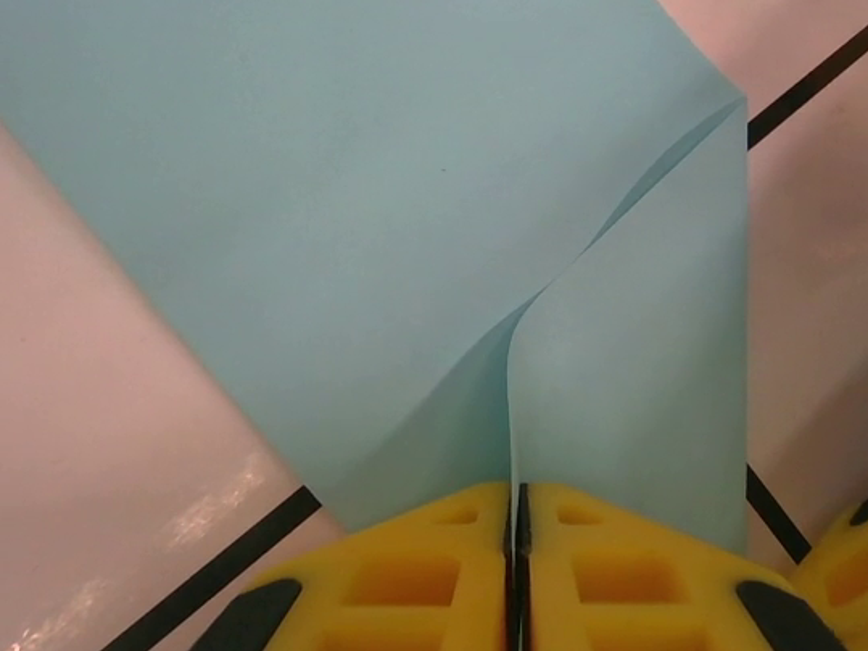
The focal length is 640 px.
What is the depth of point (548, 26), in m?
0.107
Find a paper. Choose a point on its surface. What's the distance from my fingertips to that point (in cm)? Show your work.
Where the fingertips would meet: at (518, 513), depth: about 9.4 cm
Paper: at (319, 132), depth: about 9.6 cm
Ahead = object depth - fingertip depth = 9.6 - 9.4 = 0.2 cm
Right of the fingertips: about -3.0 cm
Down from the fingertips: about -5.6 cm
Straight-line distance = sqrt(ahead^2 + right^2 + down^2) = sqrt(0.2^2 + (-3.0)^2 + (-5.6)^2) = 6.4 cm
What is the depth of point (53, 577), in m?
0.081
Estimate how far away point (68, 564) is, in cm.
8.1
